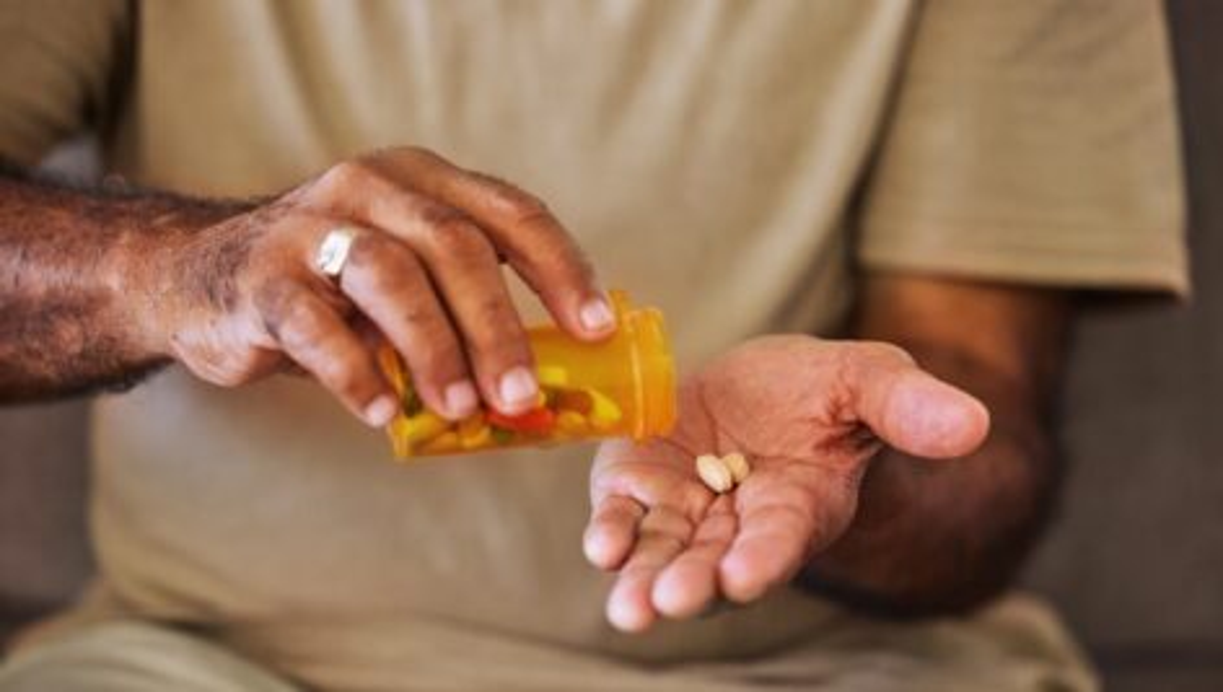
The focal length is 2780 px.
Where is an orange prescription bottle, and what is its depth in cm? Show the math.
Position in the image: (566, 392)
Opposite edges: (389, 434), (672, 364)
Size in the image = sqrt((672 - 389)^2 + (434 - 364)^2) = 292 px
Physical size: about 7.0 cm
Distance from the camera = focal length * physical size / size in the image = 2780 * 7.0 / 292 = 66.6 cm
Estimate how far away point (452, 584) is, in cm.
84.9
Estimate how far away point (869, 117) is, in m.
0.872
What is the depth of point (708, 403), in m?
0.729
